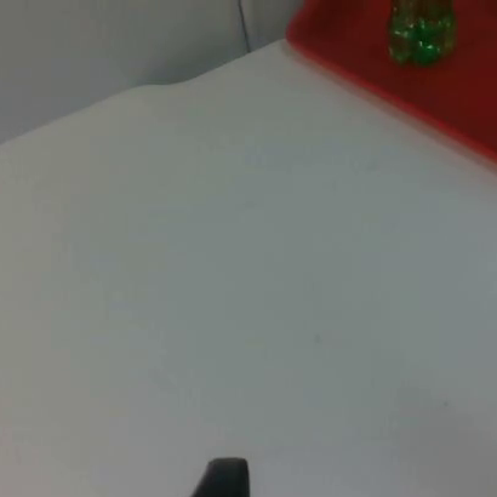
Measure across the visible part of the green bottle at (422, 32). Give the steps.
Actual size ~ 5.9 cm
Edges: (388, 32), (453, 32)
Size in pixels = 453 - 388 = 65 px
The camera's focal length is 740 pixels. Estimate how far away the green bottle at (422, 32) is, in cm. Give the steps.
Distance = focal length * actual size / size in pixels = 740 * 5.9 / 65 = 67.2 cm
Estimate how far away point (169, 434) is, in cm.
47.4
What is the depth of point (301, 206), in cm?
59.5
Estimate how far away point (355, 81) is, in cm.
67.6
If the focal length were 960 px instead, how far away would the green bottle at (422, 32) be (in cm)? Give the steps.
Distance = focal length * actual size / size in pixels = 960 * 5.9 / 65 = 87.1 cm
